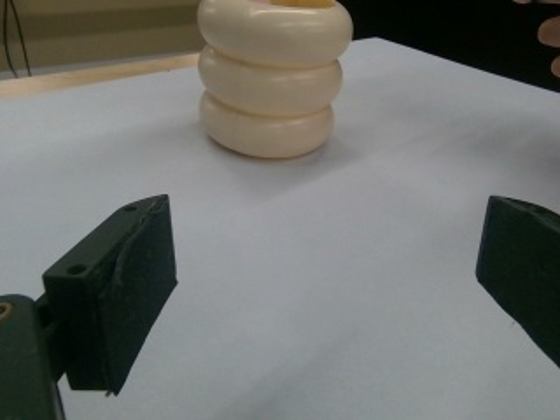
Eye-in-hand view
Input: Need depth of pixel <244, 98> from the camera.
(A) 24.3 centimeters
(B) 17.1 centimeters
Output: A
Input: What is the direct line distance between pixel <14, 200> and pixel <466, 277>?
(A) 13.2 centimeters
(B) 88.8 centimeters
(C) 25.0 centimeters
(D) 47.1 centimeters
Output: C
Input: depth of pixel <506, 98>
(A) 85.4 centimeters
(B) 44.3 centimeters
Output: B
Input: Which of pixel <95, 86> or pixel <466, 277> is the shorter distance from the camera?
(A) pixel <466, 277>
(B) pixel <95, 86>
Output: A
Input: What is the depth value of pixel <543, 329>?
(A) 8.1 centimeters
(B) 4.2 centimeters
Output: A
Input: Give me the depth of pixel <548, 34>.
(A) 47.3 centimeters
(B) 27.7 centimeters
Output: B
